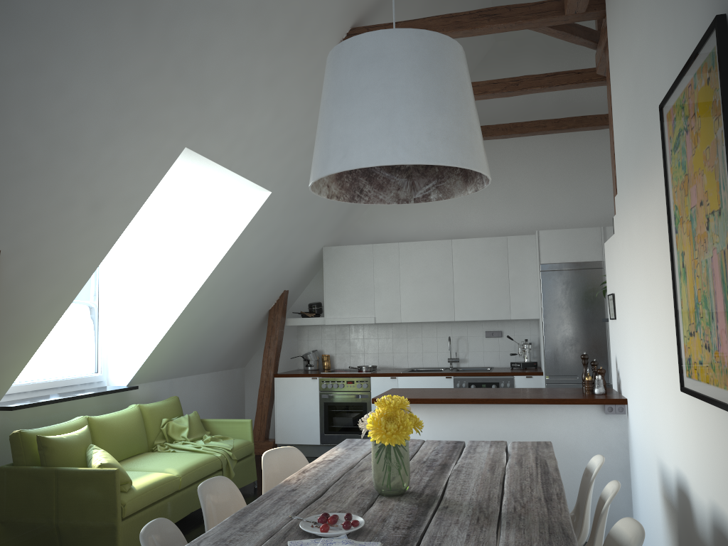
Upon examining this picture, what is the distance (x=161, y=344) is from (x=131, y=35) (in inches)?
125

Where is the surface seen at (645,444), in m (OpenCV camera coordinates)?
(1.55, 0.95, 3.48)

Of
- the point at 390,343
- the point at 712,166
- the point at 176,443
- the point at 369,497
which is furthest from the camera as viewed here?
the point at 390,343

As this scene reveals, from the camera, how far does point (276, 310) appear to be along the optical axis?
7.27 m

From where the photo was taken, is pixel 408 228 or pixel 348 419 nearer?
pixel 348 419

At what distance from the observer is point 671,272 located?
2573mm

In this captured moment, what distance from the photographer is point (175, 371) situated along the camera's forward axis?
626cm

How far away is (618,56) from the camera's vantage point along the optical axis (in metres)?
3.77

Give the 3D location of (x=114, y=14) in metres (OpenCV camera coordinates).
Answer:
(-1.15, -1.19, 2.91)

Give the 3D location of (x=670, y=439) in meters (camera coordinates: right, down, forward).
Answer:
(1.40, 0.76, 2.87)

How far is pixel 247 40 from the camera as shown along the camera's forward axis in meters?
3.80

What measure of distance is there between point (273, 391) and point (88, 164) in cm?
436

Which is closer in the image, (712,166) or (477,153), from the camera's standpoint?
(712,166)

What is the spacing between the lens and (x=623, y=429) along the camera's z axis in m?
4.07

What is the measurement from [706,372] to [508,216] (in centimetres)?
527

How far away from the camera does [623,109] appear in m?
3.69

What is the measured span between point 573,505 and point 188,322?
3.56 metres

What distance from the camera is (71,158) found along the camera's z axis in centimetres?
328

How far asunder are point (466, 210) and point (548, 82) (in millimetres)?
2129

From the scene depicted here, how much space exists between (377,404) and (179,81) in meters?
2.24

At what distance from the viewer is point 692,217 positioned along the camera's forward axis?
2244mm

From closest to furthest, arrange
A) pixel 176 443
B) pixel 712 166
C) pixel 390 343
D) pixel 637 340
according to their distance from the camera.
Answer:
pixel 712 166 → pixel 637 340 → pixel 176 443 → pixel 390 343

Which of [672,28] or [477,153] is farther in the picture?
[672,28]
